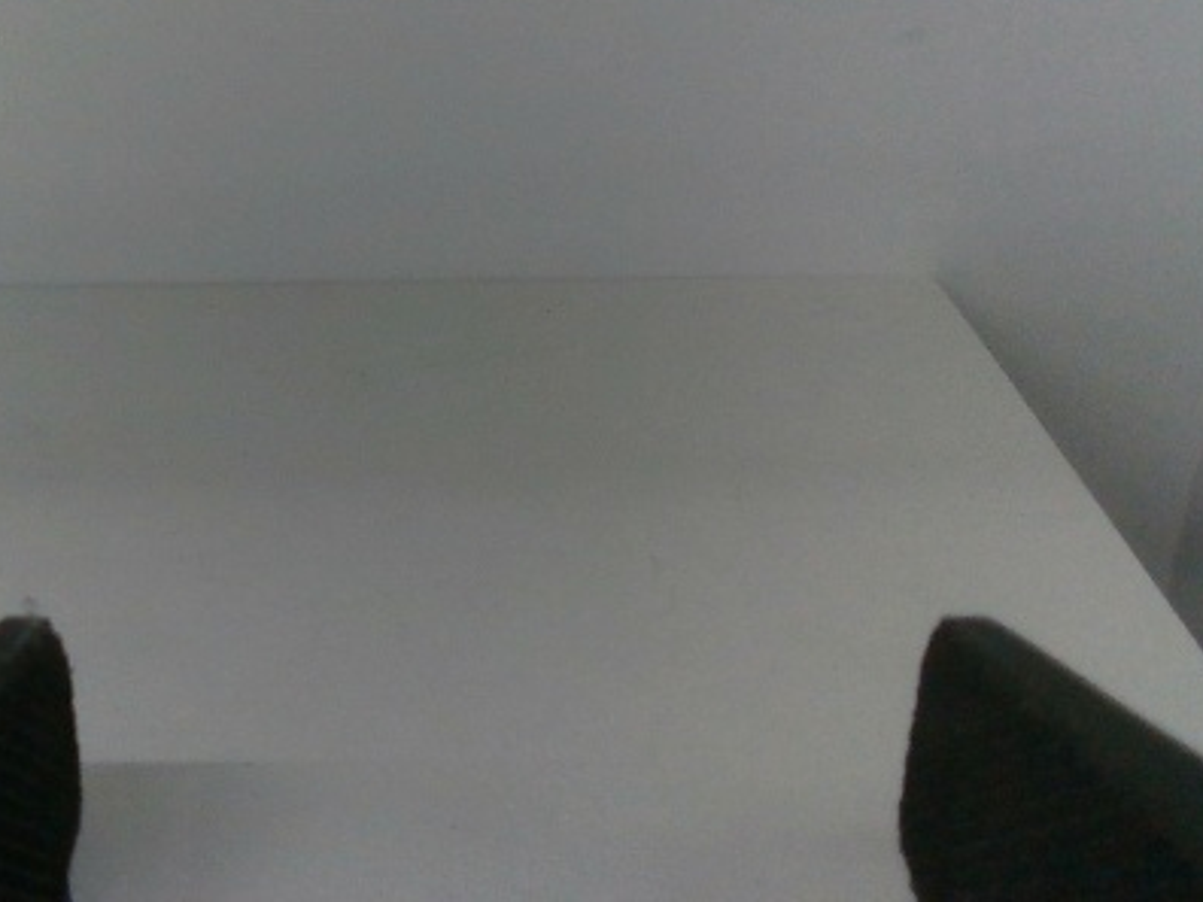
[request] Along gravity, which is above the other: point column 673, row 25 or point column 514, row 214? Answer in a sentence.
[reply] Point column 673, row 25 is higher.
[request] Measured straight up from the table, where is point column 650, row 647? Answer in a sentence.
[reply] Its height is 0.0 centimeters.
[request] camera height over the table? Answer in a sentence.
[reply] It's 26.5 centimeters up.
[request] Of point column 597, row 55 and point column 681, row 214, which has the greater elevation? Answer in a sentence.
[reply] Point column 597, row 55 is higher.
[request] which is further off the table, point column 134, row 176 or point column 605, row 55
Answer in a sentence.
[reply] Point column 605, row 55 is higher.
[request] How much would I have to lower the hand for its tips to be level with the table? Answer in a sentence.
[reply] The tips are 18.5 centimeters up.
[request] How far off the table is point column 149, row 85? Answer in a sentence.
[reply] It's 9.5 centimeters up.
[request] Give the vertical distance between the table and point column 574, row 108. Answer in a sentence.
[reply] It's 8.4 centimeters up.
